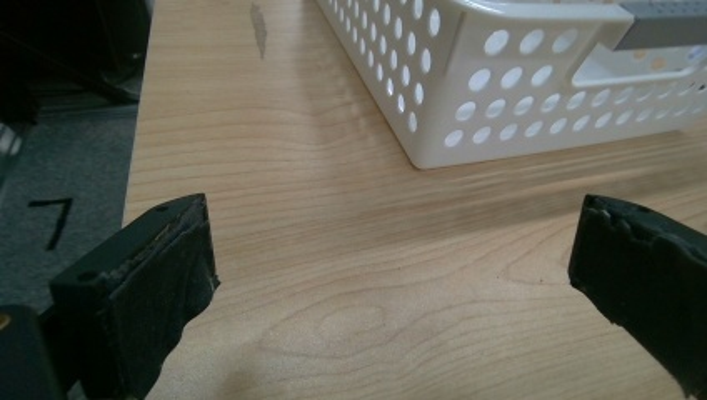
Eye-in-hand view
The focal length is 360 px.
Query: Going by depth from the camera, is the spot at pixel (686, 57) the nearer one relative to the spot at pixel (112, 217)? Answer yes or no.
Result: yes
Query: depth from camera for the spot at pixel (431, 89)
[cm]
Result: 14.8 centimeters
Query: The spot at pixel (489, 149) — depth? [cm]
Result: 18.0 centimeters
